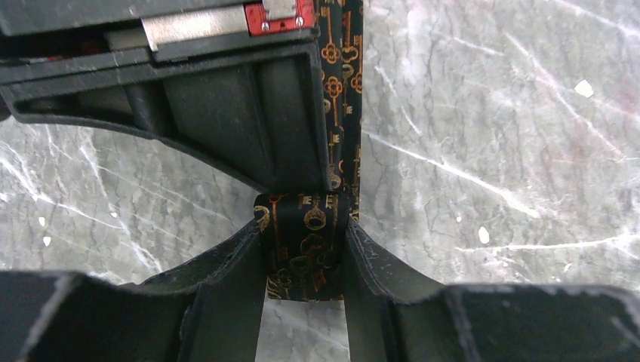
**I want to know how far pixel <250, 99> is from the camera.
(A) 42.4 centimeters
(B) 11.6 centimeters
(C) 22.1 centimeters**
B

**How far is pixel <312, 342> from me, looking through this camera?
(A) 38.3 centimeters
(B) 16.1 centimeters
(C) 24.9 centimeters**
B

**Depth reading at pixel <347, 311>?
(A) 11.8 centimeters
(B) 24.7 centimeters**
A

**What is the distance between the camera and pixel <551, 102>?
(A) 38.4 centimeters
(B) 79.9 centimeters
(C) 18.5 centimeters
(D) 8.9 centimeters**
C

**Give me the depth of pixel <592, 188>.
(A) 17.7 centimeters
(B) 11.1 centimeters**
A

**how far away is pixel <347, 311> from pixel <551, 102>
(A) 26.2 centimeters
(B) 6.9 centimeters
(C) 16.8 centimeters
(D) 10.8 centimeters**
C

